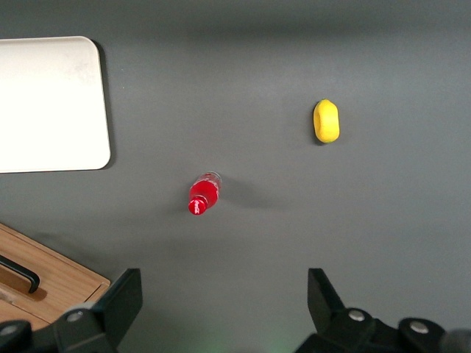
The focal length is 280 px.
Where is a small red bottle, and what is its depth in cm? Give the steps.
Pixel: (204, 194)
Opposite edges: (189, 191), (219, 195)
Size in the image = √((219 − 189)² + (195 − 191)²) = 30 px
True size ≈ 5.3 cm
Distance from the camera = focal length × true size ÷ size in the image = 280 × 5.3 ÷ 30 = 49.5 cm
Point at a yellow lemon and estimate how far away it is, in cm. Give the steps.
Pixel: (326, 120)
Opposite edges: (323, 98), (328, 142)
Size in the image = √((328 − 323)² + (142 − 98)²) = 44 px
True size ≈ 8.9 cm
Distance from the camera = focal length × true size ÷ size in the image = 280 × 8.9 ÷ 44 = 56.6 cm
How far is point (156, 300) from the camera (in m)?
0.68
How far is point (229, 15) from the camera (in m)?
0.56
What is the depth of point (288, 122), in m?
0.60
